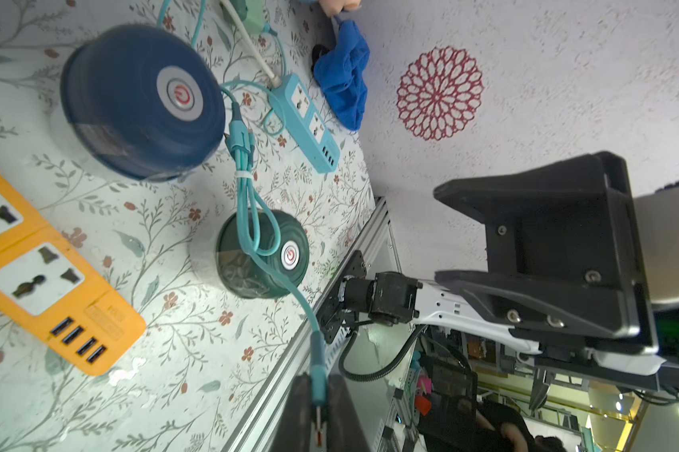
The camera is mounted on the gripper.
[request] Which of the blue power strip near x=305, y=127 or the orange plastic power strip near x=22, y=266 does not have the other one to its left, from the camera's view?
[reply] the orange plastic power strip
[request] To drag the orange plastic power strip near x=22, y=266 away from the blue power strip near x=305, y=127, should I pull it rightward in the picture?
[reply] no
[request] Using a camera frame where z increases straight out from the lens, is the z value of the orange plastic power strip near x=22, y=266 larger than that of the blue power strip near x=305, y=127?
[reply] no
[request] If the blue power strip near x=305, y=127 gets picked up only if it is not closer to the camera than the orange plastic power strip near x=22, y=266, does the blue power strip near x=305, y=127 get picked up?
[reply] yes
